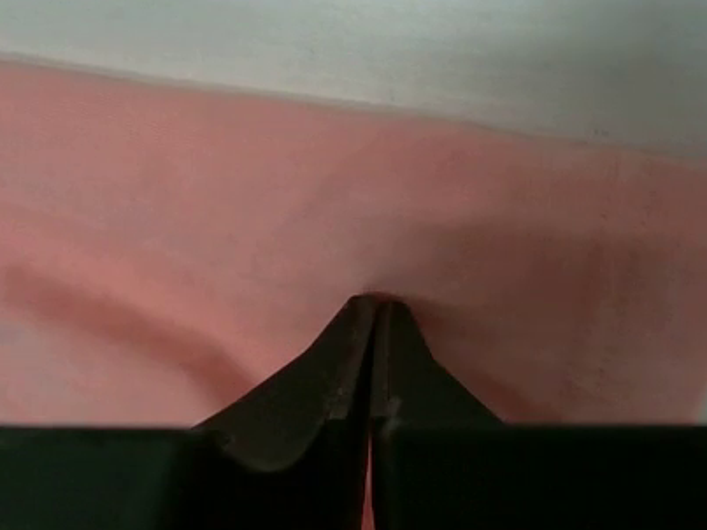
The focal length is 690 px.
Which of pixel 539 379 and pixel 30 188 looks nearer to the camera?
pixel 539 379

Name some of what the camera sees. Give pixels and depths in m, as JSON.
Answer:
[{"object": "shirt", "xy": [107, 200], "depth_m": 0.154}]

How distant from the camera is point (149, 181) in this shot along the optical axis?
0.149 metres

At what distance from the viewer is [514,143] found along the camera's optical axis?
0.409 ft

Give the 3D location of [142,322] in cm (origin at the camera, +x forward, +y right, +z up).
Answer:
(16.5, -4.9, -1.3)

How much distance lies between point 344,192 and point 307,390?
52 millimetres

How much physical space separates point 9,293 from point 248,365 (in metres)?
0.062

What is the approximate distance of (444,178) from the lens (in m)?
0.129

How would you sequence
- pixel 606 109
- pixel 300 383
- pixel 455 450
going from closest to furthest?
pixel 455 450, pixel 300 383, pixel 606 109

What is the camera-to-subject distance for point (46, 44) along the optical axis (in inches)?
5.98

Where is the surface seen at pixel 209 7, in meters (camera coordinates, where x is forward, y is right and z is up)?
(0.137, -0.028, 0.051)

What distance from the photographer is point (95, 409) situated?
0.600 feet

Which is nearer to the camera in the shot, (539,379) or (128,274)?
(539,379)

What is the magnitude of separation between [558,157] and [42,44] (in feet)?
0.369

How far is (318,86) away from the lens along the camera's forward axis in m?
0.137

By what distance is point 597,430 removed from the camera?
0.114 feet

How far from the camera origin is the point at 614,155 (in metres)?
0.119

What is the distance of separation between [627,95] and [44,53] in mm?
122
